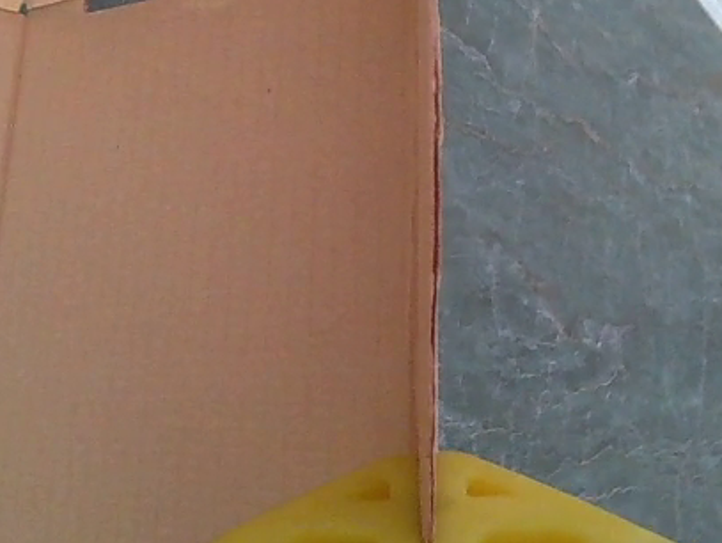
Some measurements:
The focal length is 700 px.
### Where along the depth axis is point 667,100, counting from the camera? No need to be exact.
around 325 millimetres

### Where along the depth axis is point 18,107, counting from the camera? No need to be exact.
around 162 millimetres

### Where along the depth axis is point 321,306, counting from the camera? No need to be exact.
around 141 millimetres

### Where along the depth axis is point 474,439, counting from the camera? No need to be exact.
around 229 millimetres

